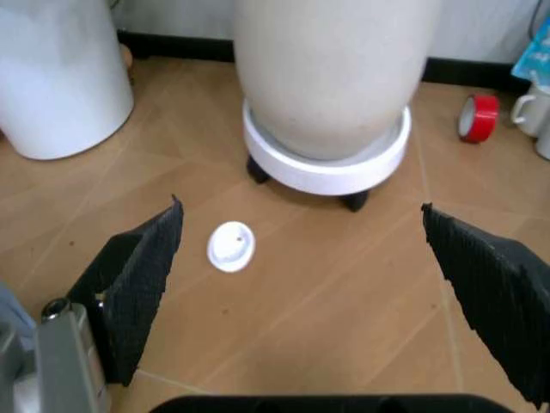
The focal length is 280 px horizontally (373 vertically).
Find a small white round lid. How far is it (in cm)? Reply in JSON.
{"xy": [231, 246], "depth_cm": 57.9}
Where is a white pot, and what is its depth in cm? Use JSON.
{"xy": [331, 77], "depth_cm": 44.1}
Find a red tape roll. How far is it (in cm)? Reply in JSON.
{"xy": [477, 116], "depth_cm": 69.9}
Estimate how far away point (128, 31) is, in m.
1.065
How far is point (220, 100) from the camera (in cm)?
89.9
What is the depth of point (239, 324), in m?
0.497
